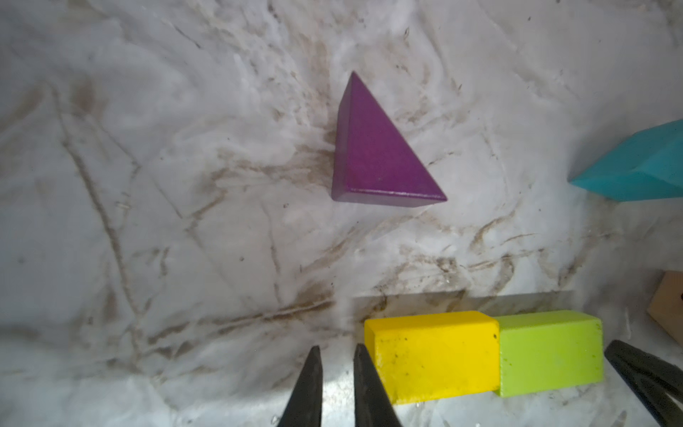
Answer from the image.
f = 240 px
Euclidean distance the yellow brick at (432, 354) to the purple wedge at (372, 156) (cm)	8
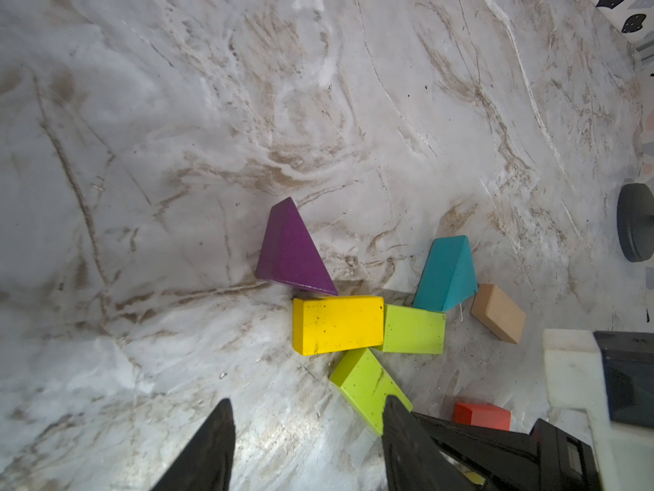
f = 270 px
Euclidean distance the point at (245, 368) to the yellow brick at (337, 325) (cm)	6
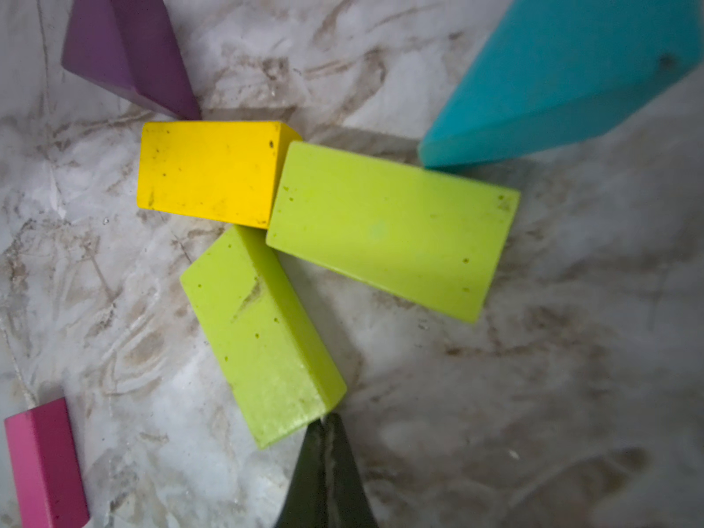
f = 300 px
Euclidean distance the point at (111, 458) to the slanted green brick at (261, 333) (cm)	12
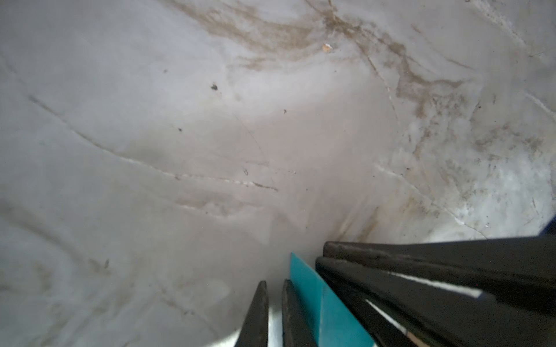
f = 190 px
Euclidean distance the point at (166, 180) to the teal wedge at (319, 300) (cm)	7
